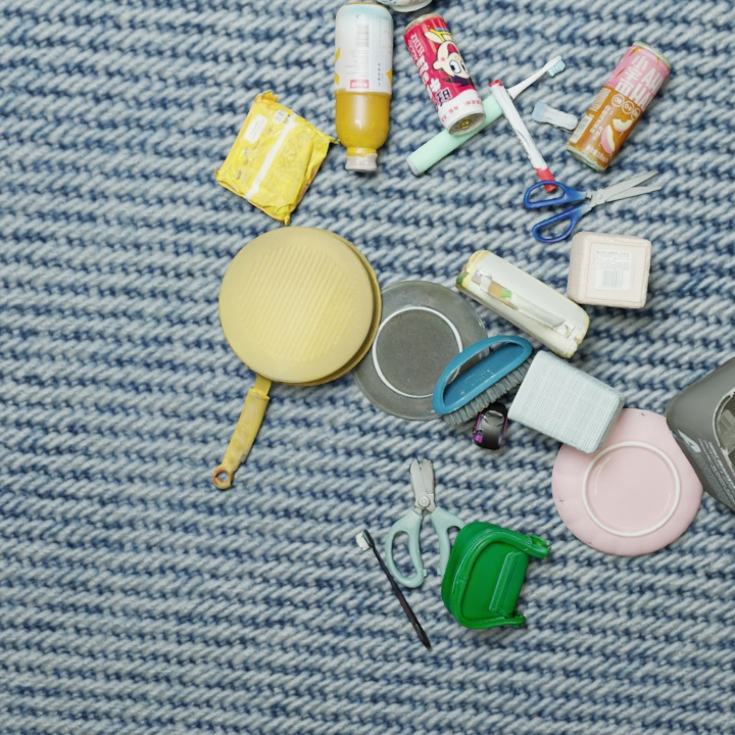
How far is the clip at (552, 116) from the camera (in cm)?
113.3
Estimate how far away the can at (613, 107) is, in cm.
111.0
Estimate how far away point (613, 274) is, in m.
1.063
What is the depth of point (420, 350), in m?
1.158
